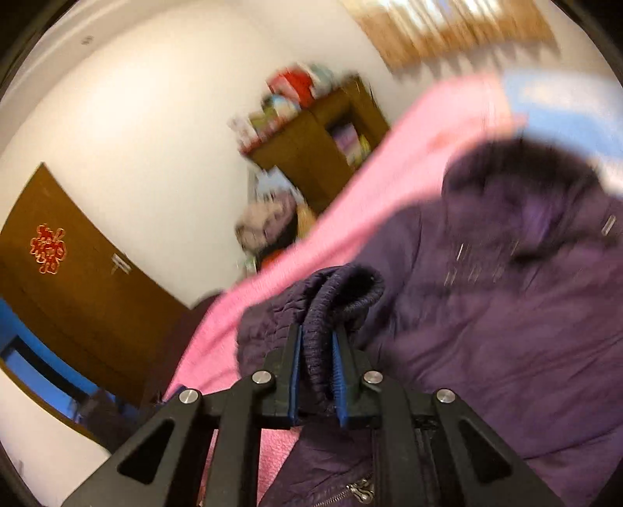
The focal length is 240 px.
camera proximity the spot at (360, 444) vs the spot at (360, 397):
The spot at (360, 397).
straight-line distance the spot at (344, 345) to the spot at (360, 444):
15.0 centimetres.
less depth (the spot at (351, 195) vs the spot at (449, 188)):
The spot at (449, 188).
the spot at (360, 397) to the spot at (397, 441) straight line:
2.3 centimetres.
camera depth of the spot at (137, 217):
132.1 centimetres.
